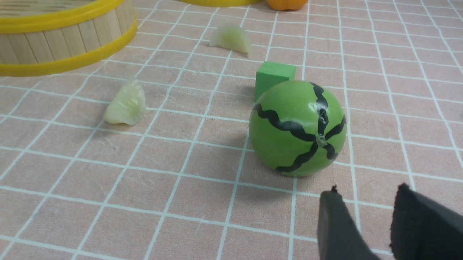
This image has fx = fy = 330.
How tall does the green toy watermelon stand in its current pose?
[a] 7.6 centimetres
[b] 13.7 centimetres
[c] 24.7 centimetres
[a]
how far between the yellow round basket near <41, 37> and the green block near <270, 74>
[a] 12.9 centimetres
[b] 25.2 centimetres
[b]
